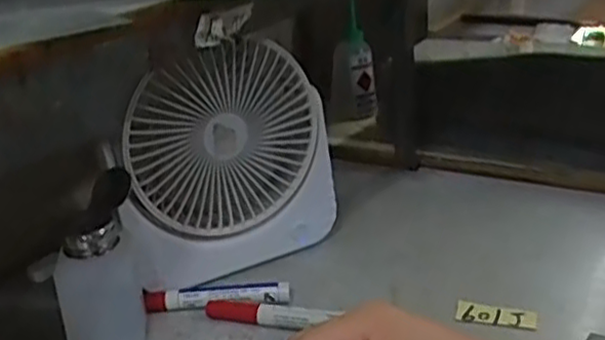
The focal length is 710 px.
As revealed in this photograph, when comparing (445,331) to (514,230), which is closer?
(445,331)

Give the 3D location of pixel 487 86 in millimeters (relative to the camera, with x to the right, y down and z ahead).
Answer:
(193, -87, 748)

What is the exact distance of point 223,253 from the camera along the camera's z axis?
60.2 cm

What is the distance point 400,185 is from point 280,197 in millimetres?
179

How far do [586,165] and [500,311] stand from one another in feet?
1.043

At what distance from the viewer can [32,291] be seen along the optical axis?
62.5 cm

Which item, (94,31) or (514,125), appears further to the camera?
(514,125)

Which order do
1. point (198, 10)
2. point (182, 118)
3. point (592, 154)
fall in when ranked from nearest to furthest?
point (198, 10) → point (182, 118) → point (592, 154)

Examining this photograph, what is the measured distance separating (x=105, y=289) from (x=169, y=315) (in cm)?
7.2

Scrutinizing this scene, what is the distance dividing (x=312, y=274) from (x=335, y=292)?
0.030 metres

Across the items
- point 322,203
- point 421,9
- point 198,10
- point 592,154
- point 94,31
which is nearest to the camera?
point 94,31

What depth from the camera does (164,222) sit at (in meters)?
0.575

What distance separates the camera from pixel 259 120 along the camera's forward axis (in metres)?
0.594

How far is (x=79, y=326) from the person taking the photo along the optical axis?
0.509m

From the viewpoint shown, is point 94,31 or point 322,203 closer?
point 94,31

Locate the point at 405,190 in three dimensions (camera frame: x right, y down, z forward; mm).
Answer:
(107, 21, 745)

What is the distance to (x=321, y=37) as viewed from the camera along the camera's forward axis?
1.017 meters

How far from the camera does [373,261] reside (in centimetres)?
59.8

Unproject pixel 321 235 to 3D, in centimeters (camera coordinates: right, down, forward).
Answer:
(1.7, 5.9, 64.5)

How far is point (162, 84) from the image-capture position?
0.532 m

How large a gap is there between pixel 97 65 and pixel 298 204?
0.284 meters

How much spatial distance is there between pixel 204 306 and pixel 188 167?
114mm

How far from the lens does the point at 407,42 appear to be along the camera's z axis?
70.0 cm
